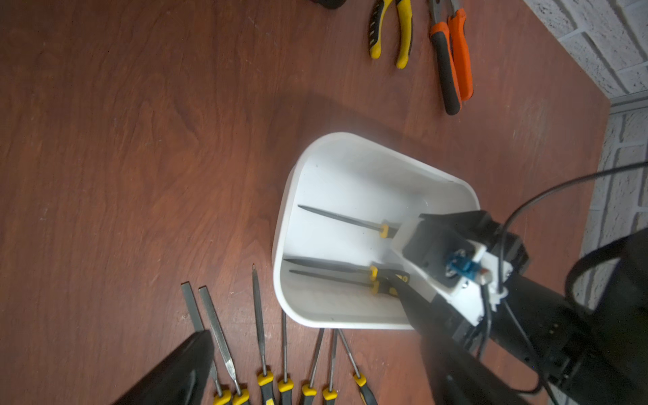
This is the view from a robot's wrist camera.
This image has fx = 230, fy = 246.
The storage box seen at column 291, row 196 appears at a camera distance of 184 mm.
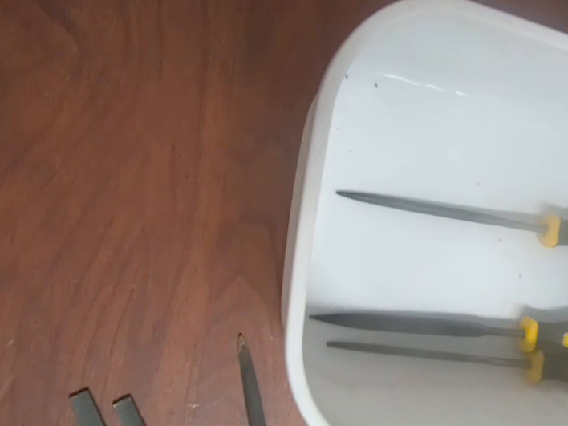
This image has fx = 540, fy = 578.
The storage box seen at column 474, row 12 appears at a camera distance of 190 mm.
